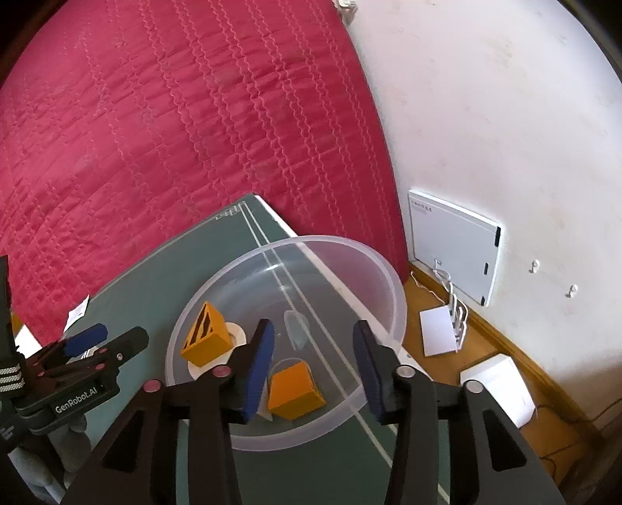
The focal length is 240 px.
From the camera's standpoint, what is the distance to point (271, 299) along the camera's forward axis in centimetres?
26.5

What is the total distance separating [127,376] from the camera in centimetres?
22.8

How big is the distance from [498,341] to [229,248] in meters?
0.925

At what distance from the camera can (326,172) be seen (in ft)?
2.380

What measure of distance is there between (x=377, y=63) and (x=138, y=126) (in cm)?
75.0

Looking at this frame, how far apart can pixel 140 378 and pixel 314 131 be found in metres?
0.735

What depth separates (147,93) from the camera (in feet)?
1.362

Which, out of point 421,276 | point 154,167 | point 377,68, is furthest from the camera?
point 421,276

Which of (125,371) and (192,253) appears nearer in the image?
(125,371)

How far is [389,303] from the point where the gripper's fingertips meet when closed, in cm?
7.6

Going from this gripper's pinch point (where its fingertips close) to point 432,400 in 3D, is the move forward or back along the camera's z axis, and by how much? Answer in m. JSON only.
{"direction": "back", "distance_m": 0.071}

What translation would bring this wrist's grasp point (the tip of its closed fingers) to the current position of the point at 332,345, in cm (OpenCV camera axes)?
(1.6, 3.3, 6.4)

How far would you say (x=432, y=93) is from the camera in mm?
477

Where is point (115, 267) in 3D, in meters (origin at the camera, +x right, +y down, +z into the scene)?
(-0.617, 0.012, 0.569)

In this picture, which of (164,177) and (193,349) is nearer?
(193,349)

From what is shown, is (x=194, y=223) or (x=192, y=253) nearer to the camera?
(x=192, y=253)

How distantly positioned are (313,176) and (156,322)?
597 mm

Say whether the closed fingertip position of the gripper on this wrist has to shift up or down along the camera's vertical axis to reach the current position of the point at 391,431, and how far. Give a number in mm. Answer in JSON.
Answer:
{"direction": "down", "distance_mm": 73}

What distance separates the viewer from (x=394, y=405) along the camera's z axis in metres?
0.064

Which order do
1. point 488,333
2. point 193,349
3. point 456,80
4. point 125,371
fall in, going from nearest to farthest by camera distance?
point 193,349, point 125,371, point 456,80, point 488,333

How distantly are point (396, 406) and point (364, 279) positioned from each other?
17.0cm

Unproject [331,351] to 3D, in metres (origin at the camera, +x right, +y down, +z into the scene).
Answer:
(0.016, 0.073, 0.189)

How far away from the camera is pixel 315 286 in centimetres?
25.8

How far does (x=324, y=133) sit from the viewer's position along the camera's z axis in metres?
0.670

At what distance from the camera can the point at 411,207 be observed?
0.858 metres

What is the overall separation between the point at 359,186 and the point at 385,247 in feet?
0.995

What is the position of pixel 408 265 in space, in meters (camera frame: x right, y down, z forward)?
(0.462, 0.010, 1.085)
